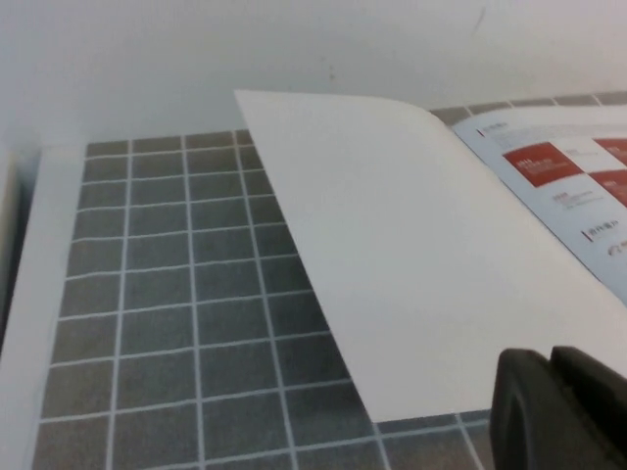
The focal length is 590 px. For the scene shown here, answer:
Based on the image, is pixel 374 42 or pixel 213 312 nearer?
pixel 213 312

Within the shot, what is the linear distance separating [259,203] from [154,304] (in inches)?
5.75

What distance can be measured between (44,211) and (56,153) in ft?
0.330

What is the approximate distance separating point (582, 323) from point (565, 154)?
0.207 meters

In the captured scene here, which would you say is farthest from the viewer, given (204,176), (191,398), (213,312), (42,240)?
(204,176)

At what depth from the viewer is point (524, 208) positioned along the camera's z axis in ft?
1.544

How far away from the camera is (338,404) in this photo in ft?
1.205

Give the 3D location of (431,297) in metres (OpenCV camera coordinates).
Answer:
(0.080, 0.036, 0.387)

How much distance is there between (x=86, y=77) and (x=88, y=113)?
0.126 feet

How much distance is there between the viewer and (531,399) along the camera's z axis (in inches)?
3.54

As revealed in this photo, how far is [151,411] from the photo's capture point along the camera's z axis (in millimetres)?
364

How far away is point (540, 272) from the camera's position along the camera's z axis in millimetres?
419

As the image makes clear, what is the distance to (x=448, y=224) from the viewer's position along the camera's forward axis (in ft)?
1.486

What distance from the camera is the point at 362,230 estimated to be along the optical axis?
42.0 cm

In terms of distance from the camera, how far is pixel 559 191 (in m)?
0.497

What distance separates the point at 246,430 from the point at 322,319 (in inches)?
4.02

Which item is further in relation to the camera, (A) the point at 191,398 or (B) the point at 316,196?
(B) the point at 316,196

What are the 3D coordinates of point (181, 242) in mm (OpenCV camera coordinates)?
(-107, 0, 493)

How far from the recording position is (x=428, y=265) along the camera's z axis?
1.350 feet

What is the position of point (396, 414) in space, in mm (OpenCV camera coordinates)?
(45, 90, 309)

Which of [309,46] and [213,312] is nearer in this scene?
[213,312]

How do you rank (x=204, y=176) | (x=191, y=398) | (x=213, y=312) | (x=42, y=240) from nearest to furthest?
(x=191, y=398), (x=213, y=312), (x=42, y=240), (x=204, y=176)

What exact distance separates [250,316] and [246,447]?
10.5cm
